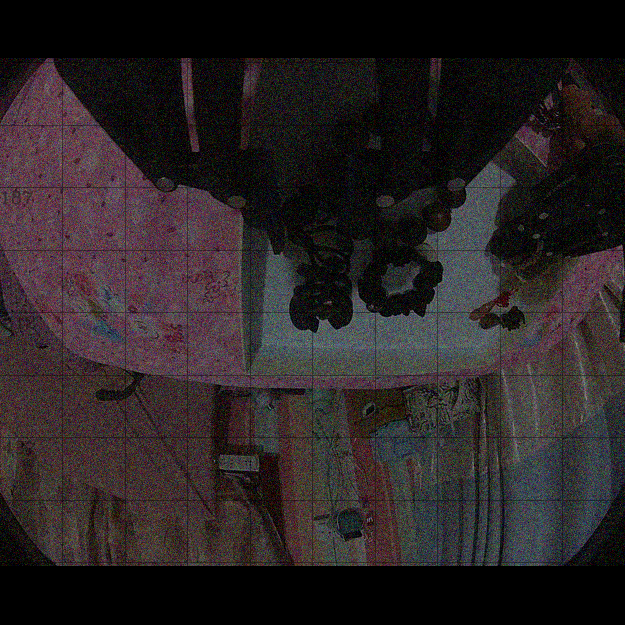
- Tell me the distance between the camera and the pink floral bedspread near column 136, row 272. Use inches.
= 6
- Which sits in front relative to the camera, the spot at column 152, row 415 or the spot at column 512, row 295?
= spot at column 512, row 295
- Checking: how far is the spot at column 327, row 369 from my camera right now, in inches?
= 9
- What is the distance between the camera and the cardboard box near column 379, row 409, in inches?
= 30
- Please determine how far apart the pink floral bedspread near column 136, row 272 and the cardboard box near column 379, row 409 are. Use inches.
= 32
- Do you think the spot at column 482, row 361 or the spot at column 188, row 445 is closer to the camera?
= spot at column 482, row 361
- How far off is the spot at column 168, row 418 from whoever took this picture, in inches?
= 25
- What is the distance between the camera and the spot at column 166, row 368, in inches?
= 10
